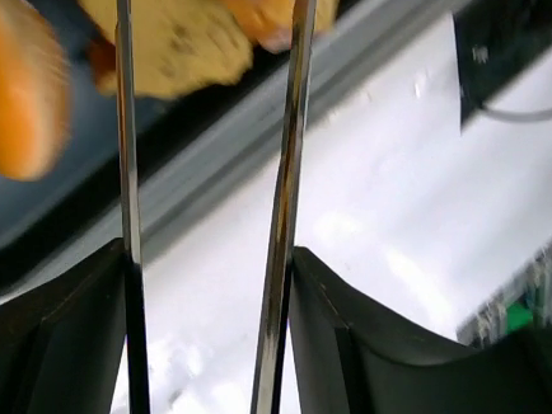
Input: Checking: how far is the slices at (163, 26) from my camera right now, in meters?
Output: Looks like 0.233 meters.
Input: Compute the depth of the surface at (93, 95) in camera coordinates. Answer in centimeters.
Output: Looks like 25.3 centimeters.
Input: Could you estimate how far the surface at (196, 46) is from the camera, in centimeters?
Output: It's 24.9 centimeters away.
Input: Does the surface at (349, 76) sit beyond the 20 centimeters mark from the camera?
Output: Yes.
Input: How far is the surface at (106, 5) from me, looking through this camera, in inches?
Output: 8.3 inches, roughly.
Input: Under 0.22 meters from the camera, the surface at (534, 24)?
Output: No.
